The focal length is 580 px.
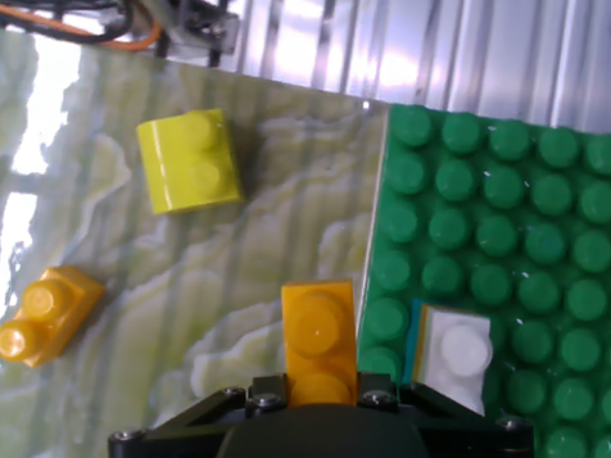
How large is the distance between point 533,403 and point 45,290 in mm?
321

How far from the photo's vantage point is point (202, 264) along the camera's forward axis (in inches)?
17.19

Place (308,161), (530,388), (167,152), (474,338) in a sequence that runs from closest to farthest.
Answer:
1. (474,338)
2. (530,388)
3. (167,152)
4. (308,161)

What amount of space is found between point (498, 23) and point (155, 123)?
0.873 feet

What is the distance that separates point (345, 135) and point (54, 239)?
229 mm

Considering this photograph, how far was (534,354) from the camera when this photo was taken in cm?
37.0

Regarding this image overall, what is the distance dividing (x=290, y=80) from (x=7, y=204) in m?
0.228

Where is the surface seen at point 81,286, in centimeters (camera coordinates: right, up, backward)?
(-15.3, -3.9, -40.6)

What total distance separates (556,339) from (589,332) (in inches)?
0.82

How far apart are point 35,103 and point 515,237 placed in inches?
14.02

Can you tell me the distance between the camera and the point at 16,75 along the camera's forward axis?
44.0cm

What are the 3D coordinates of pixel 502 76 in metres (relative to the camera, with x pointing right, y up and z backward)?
(0.150, 0.116, -0.435)

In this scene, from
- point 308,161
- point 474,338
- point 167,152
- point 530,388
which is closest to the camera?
point 474,338

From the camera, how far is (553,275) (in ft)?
1.221

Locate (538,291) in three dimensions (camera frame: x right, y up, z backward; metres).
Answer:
(0.150, -0.041, -0.369)

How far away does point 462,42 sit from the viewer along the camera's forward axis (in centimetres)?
43.7

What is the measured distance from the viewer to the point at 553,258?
36.8cm

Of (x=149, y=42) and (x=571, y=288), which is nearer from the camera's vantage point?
(x=571, y=288)

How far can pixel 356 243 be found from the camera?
0.434m

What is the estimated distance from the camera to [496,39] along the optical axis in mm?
436

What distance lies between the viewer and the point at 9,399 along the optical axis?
43.9cm

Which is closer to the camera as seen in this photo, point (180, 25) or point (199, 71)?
point (180, 25)

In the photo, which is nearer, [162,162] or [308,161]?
[162,162]
